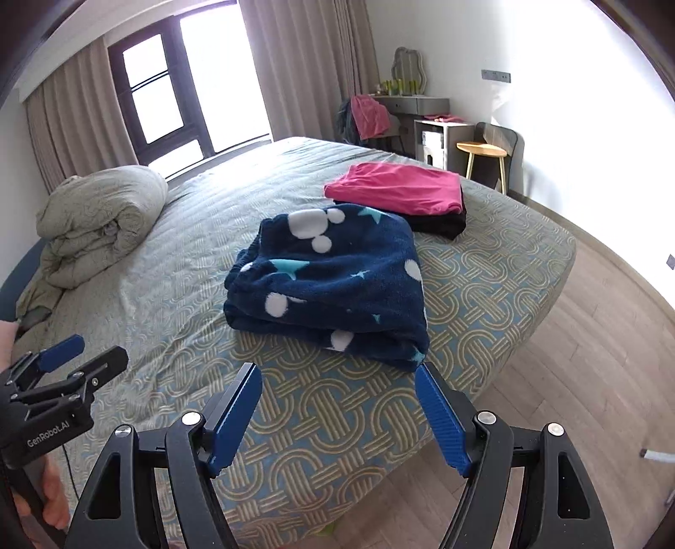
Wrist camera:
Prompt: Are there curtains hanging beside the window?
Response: Yes, there are curtains.

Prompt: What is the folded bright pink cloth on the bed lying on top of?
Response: It is lying on top of a black folded cloth.

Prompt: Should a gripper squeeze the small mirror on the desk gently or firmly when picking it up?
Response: Gently

Prompt: What's the distance to point 416,135 from the camera position? Reply in plain English.
Response: The range from the camera to point 416,135 is 78.5 inches.

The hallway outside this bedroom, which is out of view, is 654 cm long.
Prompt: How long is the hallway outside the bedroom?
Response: The hallway is 654 cm long.

